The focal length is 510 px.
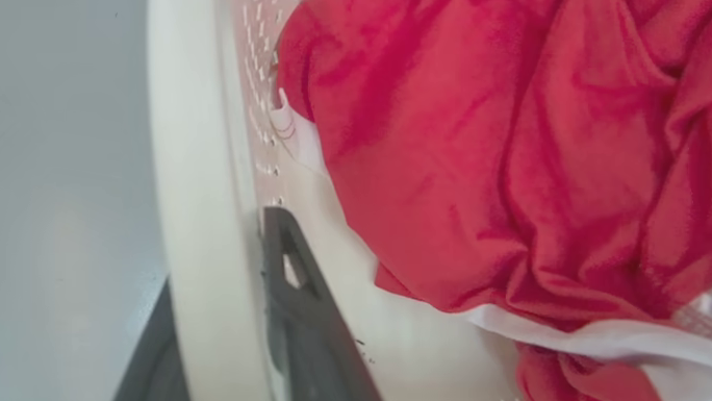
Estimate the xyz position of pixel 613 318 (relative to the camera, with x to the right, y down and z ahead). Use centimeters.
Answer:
(7.8, 3.6, 17.7)

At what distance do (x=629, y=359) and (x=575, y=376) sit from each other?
0.016m

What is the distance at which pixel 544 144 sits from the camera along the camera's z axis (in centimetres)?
19.2

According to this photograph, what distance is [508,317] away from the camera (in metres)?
0.196

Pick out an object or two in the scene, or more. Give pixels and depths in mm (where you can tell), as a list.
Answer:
- laundry basket [198, 101]
- red-and-white garment [526, 131]: 194 mm

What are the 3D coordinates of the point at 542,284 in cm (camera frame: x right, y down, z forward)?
(6.1, 2.8, 18.9)

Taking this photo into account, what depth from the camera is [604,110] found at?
18.4 cm

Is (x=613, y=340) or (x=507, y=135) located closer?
(x=613, y=340)

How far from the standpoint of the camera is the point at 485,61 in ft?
0.638

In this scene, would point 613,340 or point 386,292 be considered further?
point 386,292

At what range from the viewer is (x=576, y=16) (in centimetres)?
18.1

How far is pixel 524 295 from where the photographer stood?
0.196 m

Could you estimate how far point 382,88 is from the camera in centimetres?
19.2

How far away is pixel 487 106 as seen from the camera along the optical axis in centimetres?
19.7

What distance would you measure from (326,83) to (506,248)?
0.087m

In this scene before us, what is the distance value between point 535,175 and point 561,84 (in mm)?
32
